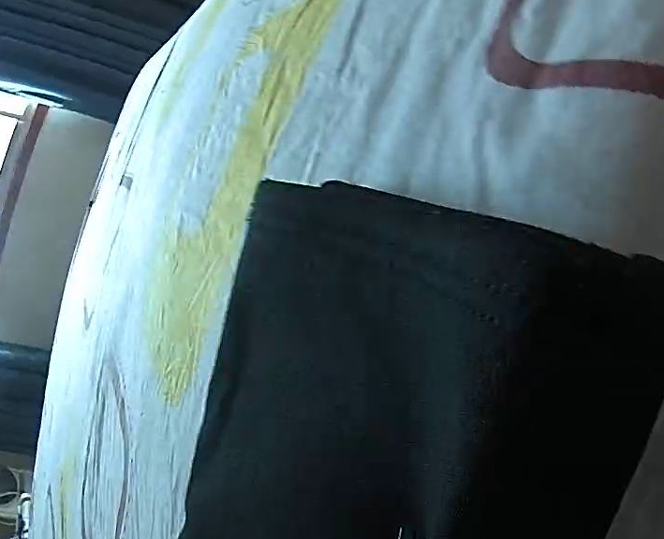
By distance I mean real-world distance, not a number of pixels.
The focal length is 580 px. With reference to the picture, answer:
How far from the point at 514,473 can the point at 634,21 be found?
10.8 cm

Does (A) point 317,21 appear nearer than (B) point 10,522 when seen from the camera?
Yes

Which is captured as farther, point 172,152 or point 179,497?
point 172,152

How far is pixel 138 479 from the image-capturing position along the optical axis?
0.341 m

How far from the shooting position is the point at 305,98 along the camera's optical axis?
27.0 centimetres

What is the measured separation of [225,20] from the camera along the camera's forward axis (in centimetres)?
59.8

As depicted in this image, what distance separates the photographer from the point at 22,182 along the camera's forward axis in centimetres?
279.3

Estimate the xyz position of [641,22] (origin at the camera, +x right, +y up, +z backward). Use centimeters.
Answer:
(6.8, 6.3, -11.4)

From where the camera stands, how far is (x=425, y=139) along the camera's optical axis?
0.169 meters

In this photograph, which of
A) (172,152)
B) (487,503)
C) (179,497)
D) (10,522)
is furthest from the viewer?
(10,522)

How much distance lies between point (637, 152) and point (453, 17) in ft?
0.329

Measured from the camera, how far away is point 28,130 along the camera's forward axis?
2.776 m

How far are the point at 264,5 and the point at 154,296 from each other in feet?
0.832

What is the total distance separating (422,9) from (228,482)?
18.9cm

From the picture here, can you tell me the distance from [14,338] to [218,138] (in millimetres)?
3014

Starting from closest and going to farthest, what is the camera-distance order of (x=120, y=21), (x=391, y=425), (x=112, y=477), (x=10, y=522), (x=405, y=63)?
(x=391, y=425) < (x=405, y=63) < (x=112, y=477) < (x=10, y=522) < (x=120, y=21)

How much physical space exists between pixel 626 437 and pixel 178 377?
0.261m

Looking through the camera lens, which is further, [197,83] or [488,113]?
[197,83]

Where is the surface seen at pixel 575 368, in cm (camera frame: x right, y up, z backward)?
(4.2, -1.6, -9.1)

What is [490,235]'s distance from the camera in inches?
4.48

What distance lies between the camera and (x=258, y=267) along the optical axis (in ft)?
0.735

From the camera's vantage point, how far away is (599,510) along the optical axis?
90mm

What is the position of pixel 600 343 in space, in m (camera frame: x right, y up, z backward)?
(0.046, -0.012, -0.090)
